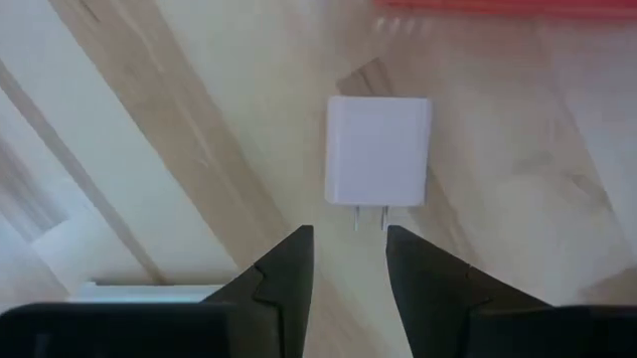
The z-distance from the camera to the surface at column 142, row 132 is 15.7 centimetres.
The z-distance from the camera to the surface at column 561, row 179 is 15.7 centimetres.
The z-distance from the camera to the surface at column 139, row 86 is 15.2 centimetres.
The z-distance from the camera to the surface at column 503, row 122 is 15.2 centimetres.
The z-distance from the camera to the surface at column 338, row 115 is 13.0 centimetres.
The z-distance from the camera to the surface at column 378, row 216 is 16.4 centimetres.
